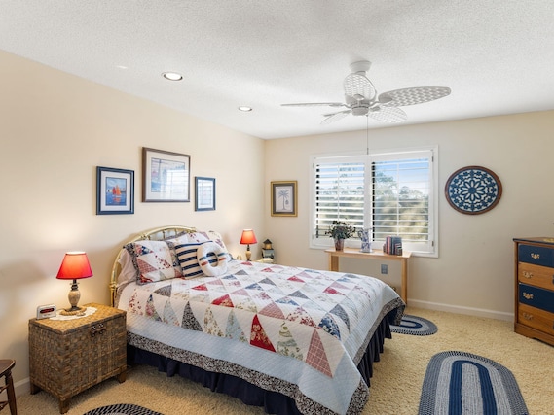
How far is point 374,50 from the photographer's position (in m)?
2.38

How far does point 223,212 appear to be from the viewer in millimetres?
4612

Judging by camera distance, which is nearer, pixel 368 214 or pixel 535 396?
pixel 535 396

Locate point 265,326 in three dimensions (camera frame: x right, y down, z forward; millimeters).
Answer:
(-81, 821, 2242)

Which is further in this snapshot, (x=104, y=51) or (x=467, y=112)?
(x=467, y=112)

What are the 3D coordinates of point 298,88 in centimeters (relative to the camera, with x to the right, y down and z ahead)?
(21, -115, 314)

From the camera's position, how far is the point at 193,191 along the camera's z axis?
4078 mm

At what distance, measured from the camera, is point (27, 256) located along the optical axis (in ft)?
8.21

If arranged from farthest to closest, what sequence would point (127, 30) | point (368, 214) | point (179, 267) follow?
point (368, 214) → point (179, 267) → point (127, 30)

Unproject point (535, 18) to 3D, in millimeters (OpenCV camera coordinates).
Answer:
(1573, -1151, 1991)

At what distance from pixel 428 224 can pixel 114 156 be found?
3.93 m

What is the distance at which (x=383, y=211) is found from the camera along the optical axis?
4703mm

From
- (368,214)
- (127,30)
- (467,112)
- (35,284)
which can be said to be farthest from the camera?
(368,214)

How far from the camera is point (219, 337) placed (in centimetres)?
238

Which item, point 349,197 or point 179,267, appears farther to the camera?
point 349,197

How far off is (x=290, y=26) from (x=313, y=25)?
143 millimetres

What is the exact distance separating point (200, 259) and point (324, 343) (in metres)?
1.66

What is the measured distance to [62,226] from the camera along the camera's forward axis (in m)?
2.73

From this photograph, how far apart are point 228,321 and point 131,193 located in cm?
176

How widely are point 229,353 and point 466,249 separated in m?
3.39

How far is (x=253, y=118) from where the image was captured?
13.7 ft

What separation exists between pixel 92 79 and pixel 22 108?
2.14 feet

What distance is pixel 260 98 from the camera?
342 cm
